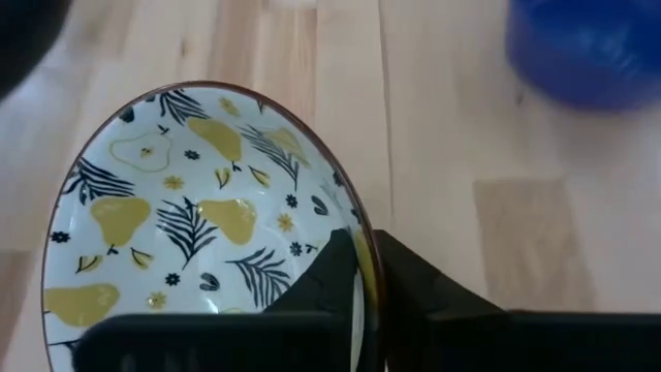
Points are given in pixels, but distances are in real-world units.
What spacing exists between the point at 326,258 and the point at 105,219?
0.108 metres

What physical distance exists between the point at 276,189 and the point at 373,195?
0.236 feet

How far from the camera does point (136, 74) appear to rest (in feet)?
0.828

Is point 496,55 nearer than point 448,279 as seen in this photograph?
No

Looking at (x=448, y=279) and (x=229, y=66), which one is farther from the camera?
(x=229, y=66)

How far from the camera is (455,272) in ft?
0.550

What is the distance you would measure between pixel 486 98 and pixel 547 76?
3.3cm

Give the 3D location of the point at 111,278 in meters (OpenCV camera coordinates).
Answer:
(-0.091, 0.037, 0.136)

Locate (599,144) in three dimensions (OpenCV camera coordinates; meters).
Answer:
(0.145, -0.025, 0.180)

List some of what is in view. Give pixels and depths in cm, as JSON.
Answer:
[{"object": "mini bowl", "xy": [196, 227], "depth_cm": 14.3}]

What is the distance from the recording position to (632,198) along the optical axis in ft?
0.548

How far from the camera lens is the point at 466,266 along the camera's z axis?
0.168 metres

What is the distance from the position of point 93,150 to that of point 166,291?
6.5 centimetres

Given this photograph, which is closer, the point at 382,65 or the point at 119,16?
the point at 382,65

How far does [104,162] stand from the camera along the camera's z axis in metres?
0.134

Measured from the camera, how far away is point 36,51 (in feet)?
0.919

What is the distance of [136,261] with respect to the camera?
0.140 meters

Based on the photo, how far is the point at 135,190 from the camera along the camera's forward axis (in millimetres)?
140
